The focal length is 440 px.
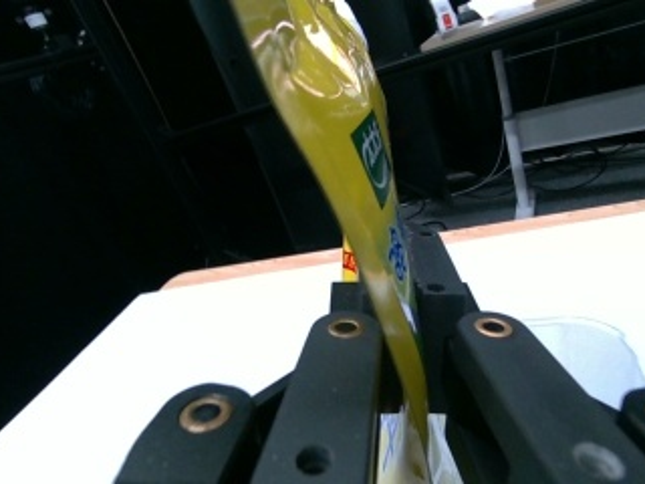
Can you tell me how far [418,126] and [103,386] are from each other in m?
1.34

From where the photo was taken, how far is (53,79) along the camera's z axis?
1.20 metres

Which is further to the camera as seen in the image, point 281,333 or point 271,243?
point 271,243

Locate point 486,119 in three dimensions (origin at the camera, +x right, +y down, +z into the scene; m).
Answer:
(0.679, -0.503, 1.758)

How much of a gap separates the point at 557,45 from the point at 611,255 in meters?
1.48

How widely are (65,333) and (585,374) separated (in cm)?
126.2

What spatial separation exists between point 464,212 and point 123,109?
127.4cm

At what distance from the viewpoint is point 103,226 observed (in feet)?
4.21

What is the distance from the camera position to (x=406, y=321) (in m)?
0.07

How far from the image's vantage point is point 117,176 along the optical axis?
1.33 meters

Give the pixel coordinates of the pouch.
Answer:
(357,152)

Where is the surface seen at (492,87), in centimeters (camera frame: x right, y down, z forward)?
(63.7, -57.7, 158.8)

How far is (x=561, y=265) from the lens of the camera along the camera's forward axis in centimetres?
34.7

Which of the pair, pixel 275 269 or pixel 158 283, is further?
pixel 158 283

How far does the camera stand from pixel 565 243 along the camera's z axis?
370mm

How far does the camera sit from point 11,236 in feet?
3.55

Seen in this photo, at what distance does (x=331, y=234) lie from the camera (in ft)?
5.41

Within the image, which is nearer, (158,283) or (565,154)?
(158,283)
